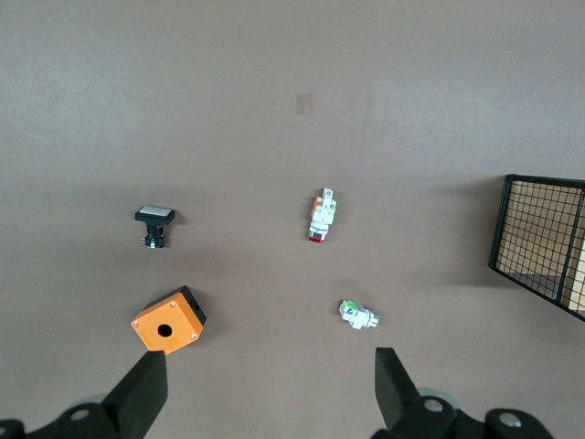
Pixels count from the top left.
From where the picture was taken, the point at x=327, y=16 is about 0.503m away.
The depth of the point at x=206, y=312 is 0.592m.
The distance from the point at x=206, y=312 to the point at x=515, y=231 is 0.507m.
From the look of it, the point at x=438, y=305 is 0.600m from the camera.
The camera's distance to the point at x=6, y=146 comes out to 0.527m.
